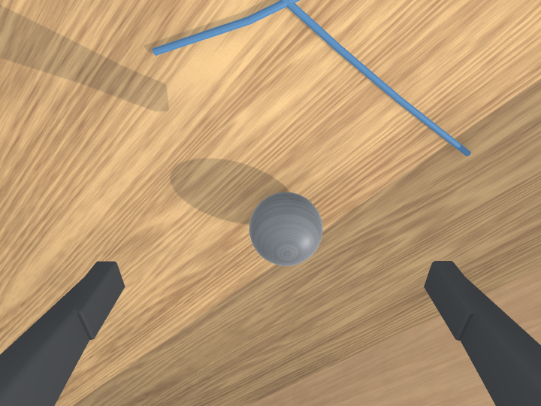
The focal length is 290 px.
> Please report the distance between the lens and the ball at (285, 228). Answer in a sentence.
From the viewpoint of this photo, the ball at (285, 228) is 14.0 centimetres away.
> nearer the camera? pixel (231, 138) or pixel (149, 40)
Answer in a sentence.
Of pixel (231, 138) and pixel (149, 40), nearest the camera position is pixel (149, 40).
> quick q: pixel (273, 37) farther from cam than pixel (64, 222)? Answer yes or no.
No.
> Which one is deeper in the image, pixel (157, 310) or pixel (469, 94)? Answer in a sentence.
Seen from the camera, of pixel (469, 94) and pixel (157, 310) the further one is pixel (157, 310).
> Where along the depth axis is pixel (227, 55), counting from the camera? Answer in a sentence.
In this image, the depth of pixel (227, 55) is roughly 13.2 centimetres.
> Determine the distance from the ball at (285, 228) to pixel (231, 138). Answer in a sentence.
The 3D distance between the ball at (285, 228) and pixel (231, 138) comes to 5.5 centimetres.
> Kindly provide the distance between pixel (149, 40) and pixel (64, 222). Answer in a sentence.
Pixel (149, 40) and pixel (64, 222) sit about 12.3 centimetres from each other.
> Estimate the real-world distance between pixel (227, 55) and pixel (273, 37). Answer in a sentence.
The segment joining pixel (227, 55) and pixel (273, 37) has a length of 2.2 centimetres.
